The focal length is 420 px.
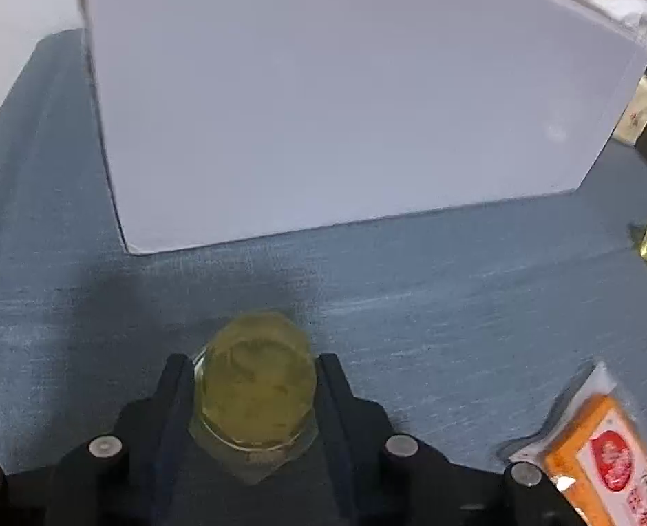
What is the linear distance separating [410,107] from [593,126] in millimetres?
141

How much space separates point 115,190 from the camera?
0.124m

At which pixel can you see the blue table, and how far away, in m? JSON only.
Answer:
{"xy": [400, 275], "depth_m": 0.174}

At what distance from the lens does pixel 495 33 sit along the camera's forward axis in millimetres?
127

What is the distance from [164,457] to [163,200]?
3.49 inches

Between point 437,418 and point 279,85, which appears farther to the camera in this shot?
point 437,418

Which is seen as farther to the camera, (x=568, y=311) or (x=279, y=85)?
(x=568, y=311)

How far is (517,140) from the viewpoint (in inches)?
7.17

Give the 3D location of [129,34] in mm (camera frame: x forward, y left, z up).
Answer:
(86, 46, 57)

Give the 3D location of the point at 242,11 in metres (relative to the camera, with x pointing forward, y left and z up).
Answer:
(0.093, 0.018, 0.065)

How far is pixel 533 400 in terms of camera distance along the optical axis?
0.149 metres

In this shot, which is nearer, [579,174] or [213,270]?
[213,270]

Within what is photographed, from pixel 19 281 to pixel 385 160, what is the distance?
0.493ft

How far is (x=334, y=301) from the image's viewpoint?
15.9 centimetres

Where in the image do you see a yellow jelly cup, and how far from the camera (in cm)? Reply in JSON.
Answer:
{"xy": [254, 389], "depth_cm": 10.9}

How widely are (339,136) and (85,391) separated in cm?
12.1

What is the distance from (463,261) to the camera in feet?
0.615

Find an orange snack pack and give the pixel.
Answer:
(619, 496)

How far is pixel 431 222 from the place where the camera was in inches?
7.82

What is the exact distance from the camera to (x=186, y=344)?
0.443 ft
